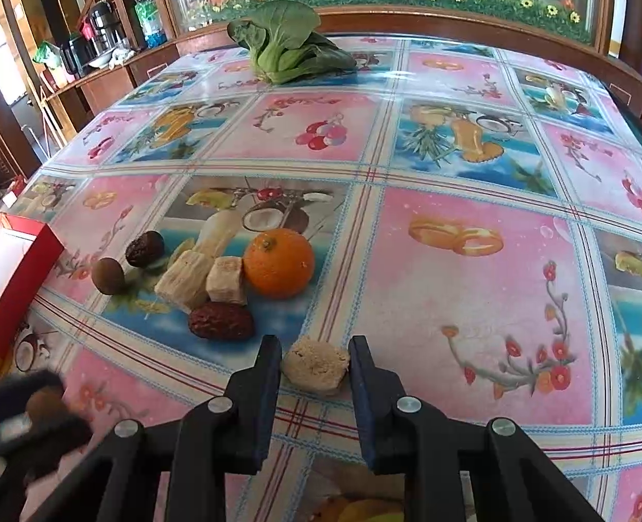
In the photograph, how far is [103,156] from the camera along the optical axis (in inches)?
11.33

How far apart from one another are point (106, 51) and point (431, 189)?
5.737ft

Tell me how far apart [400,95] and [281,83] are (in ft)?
0.462

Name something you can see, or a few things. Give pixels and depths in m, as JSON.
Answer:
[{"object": "pale chunk", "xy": [315, 365], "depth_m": 0.111}]

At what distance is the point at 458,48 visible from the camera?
1.127 ft

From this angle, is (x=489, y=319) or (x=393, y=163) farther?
(x=393, y=163)

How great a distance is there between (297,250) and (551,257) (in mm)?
138

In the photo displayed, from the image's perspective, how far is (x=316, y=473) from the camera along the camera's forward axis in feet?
0.322

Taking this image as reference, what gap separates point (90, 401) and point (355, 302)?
0.146m

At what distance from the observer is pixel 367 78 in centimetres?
30.9

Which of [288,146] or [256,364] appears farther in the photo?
[288,146]

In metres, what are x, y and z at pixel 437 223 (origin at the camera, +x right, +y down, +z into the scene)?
(0.064, -0.020, 0.165)

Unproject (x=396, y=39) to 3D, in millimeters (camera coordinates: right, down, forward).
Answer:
(113, -325, 376)

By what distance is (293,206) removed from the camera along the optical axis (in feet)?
0.609

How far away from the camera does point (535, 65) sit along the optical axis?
0.309 meters

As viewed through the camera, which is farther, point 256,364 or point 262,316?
point 262,316

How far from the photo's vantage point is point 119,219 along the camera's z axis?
207 mm

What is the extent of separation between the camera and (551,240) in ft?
0.489
